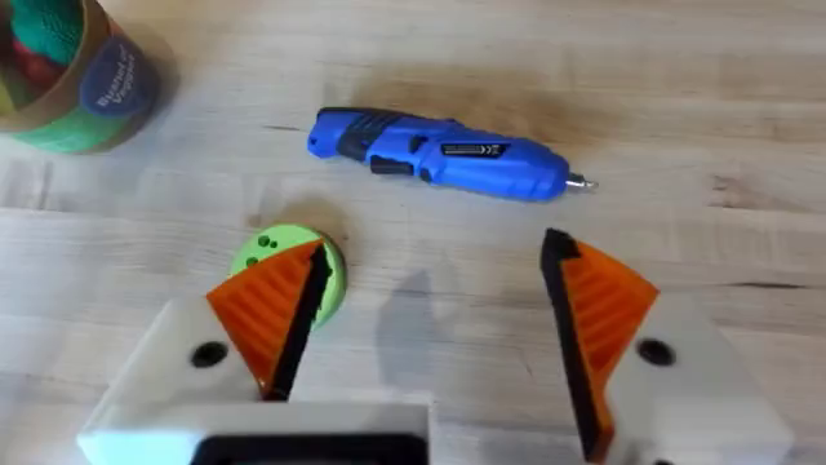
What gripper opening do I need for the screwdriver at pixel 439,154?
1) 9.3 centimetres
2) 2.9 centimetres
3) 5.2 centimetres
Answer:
3)
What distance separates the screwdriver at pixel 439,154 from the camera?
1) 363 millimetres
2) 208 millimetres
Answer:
1)
